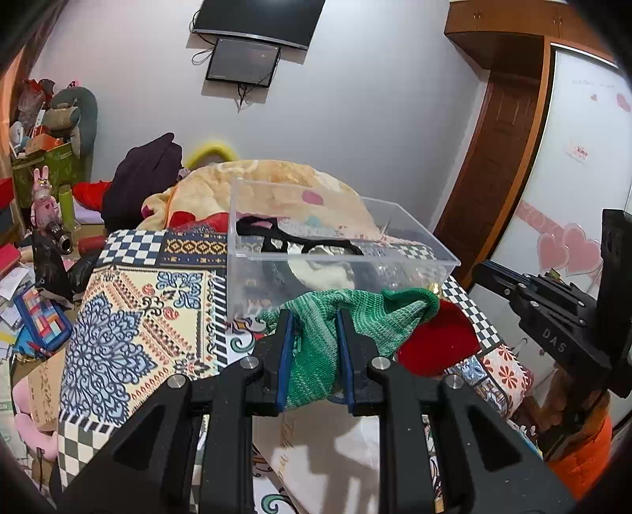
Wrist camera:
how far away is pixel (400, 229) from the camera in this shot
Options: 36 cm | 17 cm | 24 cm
36 cm
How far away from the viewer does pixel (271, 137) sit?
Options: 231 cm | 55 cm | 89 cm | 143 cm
143 cm
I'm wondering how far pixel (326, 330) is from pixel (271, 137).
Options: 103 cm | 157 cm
157 cm
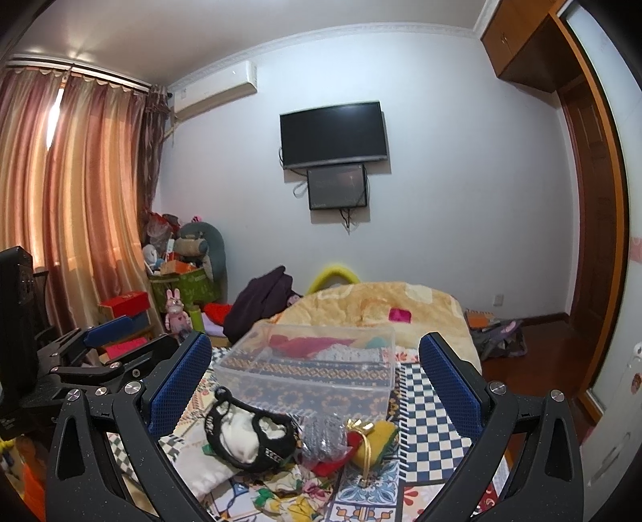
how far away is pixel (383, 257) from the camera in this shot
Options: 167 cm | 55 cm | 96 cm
167 cm
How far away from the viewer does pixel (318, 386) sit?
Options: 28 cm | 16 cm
28 cm
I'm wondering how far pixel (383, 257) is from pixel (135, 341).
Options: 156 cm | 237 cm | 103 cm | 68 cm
156 cm
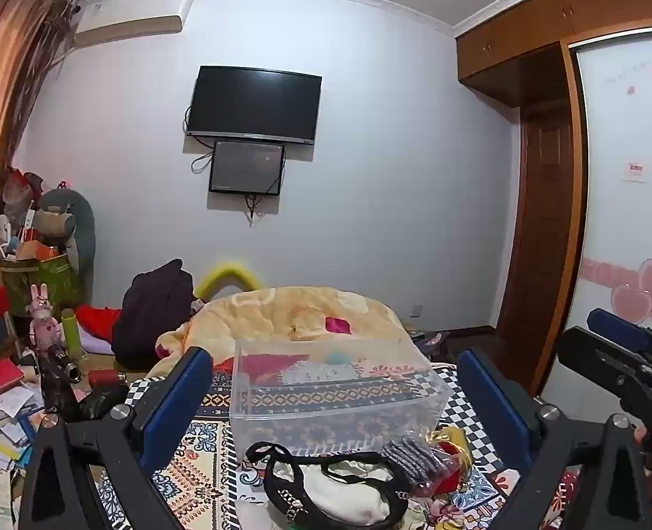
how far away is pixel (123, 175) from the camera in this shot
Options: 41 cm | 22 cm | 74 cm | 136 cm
136 cm
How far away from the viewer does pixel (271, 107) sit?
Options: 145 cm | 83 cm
145 cm
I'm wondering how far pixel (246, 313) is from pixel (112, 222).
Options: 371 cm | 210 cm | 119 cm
119 cm
